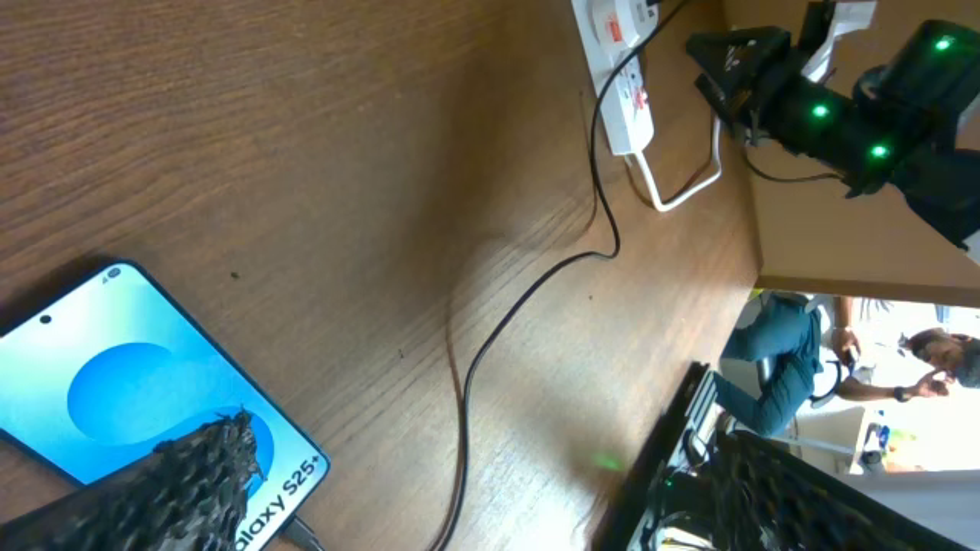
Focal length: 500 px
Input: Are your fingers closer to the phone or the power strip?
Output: The phone
